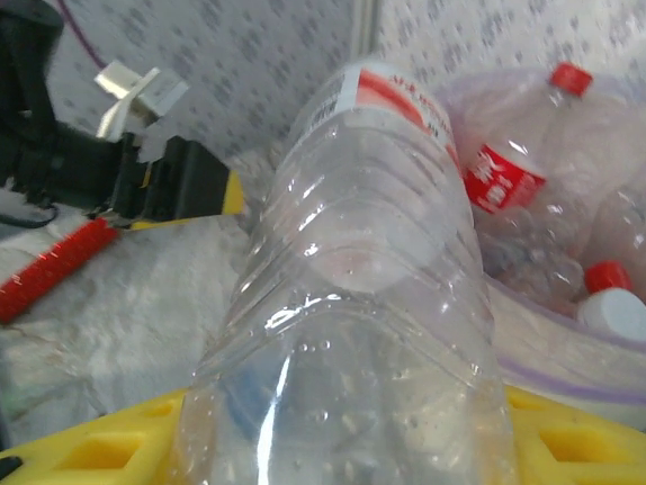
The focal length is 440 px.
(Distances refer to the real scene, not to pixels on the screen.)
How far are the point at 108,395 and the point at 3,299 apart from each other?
0.185 meters

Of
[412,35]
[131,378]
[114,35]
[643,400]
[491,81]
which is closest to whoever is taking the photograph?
[643,400]

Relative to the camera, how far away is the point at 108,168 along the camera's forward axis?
0.320 m

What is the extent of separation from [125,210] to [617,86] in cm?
43.5

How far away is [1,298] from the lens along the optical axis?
53.2 cm

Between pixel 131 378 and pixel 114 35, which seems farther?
pixel 114 35

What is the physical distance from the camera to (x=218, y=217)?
0.679m

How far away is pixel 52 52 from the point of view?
26.9 cm

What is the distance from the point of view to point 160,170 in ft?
1.004

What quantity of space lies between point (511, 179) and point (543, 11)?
0.349m

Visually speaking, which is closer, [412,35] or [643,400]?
[643,400]

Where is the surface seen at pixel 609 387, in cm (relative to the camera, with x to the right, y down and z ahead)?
(13.8, 7.0, 20.6)

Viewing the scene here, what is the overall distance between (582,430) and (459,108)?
1.058ft

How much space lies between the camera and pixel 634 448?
2.48 inches

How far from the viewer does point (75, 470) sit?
0.204 feet

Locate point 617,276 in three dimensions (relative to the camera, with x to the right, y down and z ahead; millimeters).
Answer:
(203, 23, 294)

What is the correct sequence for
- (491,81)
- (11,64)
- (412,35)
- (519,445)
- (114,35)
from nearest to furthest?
(519,445) < (11,64) < (491,81) < (114,35) < (412,35)

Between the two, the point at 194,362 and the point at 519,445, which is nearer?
the point at 519,445

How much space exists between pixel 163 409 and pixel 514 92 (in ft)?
1.371

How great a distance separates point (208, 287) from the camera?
58.9cm

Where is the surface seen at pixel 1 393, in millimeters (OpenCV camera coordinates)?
(-352, 166, 487)

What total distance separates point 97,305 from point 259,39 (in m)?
0.487

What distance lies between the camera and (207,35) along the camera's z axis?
0.681m
